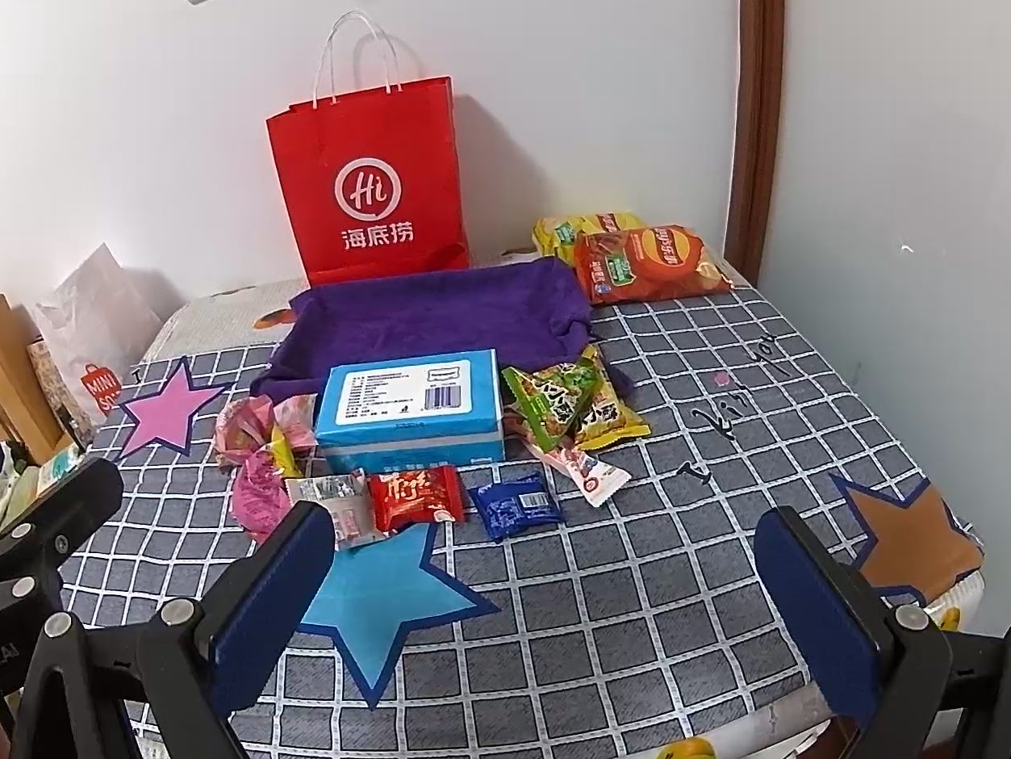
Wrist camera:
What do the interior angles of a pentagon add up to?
The interior angles of a pentagon add up to 540 degrees.
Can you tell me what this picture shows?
A table with a grey checked cover holds snack packets, a blue box, a purple cloth and a red paper bag, with dark gripper jaws in the foreground.
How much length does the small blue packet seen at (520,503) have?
5.7 cm
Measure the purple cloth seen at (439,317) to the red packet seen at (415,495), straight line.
28.1 cm
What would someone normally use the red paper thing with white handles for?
Carrying things
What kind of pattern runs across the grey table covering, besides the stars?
A grid of white lines
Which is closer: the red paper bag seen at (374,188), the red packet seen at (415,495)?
The red packet
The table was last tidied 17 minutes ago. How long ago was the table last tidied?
17 minutes ago
